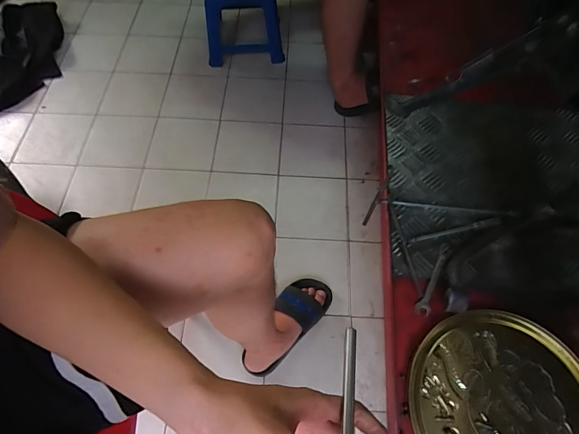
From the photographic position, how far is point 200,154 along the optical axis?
43.05 inches

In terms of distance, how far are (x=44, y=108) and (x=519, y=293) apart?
1.392 metres

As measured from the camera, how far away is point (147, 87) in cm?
119.5

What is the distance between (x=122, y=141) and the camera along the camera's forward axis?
3.595 ft

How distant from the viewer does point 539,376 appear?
0.504 m

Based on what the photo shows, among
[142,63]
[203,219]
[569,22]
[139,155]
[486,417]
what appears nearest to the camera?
[203,219]

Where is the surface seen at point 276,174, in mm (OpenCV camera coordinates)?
(-38, -127, 1064)

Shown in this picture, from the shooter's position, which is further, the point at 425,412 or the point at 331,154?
the point at 331,154

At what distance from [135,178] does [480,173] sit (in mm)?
913

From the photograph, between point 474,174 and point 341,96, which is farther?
point 341,96

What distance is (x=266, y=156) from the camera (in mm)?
1087

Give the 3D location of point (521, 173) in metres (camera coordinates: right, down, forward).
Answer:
(0.442, -0.083, 0.676)

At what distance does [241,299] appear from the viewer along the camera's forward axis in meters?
0.446

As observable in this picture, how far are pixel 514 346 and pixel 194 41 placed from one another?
1358 millimetres

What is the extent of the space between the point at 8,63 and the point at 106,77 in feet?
1.048

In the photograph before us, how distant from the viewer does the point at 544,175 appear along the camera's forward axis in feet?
2.190

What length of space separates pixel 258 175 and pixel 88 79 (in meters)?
0.725

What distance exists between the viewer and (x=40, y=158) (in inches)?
42.10

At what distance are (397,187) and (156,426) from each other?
688 millimetres

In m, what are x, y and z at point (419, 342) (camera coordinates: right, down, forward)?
(0.192, 0.185, 0.522)

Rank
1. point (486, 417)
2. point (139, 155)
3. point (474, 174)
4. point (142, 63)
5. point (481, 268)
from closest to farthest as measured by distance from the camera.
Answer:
1. point (486, 417)
2. point (481, 268)
3. point (474, 174)
4. point (139, 155)
5. point (142, 63)

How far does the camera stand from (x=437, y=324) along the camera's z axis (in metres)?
0.529

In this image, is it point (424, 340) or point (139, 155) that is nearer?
point (424, 340)
